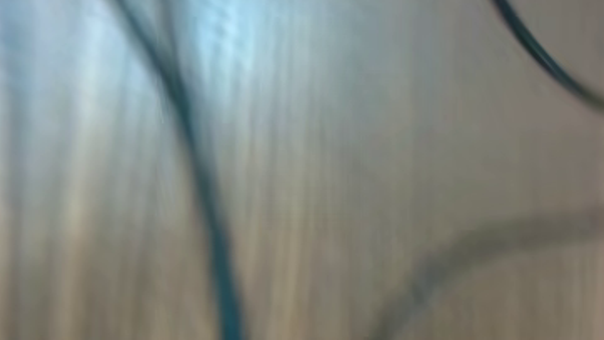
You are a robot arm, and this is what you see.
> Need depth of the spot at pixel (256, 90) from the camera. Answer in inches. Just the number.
7.0
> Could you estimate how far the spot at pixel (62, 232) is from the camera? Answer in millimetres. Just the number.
160
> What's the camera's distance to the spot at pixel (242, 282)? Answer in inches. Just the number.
6.9
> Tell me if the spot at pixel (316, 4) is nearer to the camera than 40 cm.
Yes
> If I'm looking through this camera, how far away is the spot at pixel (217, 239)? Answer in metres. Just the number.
0.174
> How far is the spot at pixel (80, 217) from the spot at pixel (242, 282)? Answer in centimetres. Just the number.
5.5
